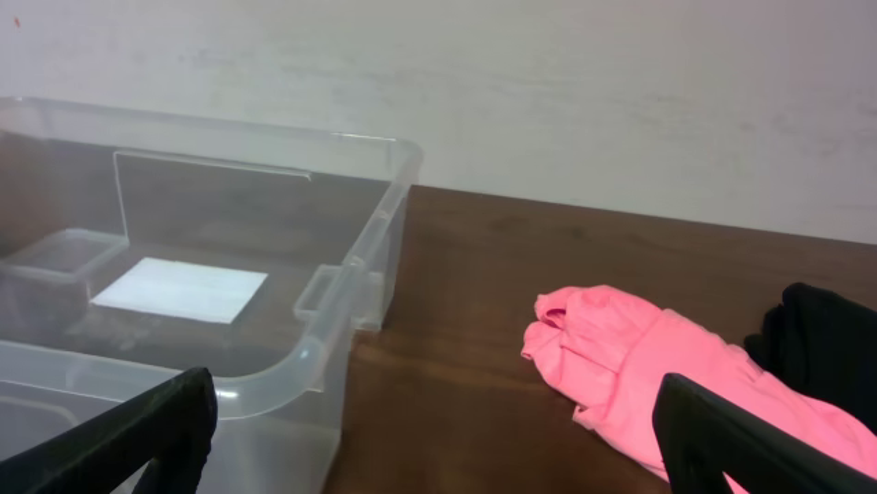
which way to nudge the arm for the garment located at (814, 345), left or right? Right.
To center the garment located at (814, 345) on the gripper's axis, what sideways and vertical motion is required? 26.9 cm right, 12.3 cm down.
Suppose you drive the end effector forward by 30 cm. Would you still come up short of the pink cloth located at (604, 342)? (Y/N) N.
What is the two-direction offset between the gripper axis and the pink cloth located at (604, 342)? 11.4 cm right, 11.3 cm down.
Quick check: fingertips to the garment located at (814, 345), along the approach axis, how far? 18.5 cm.
